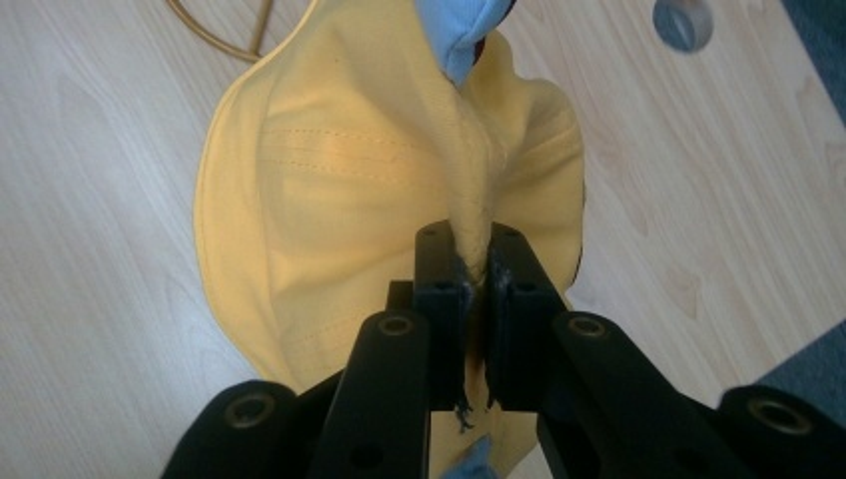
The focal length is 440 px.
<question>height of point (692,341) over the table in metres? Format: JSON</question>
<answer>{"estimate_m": 0.000}</answer>
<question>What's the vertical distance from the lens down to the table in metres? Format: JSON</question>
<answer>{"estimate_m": 0.269}</answer>
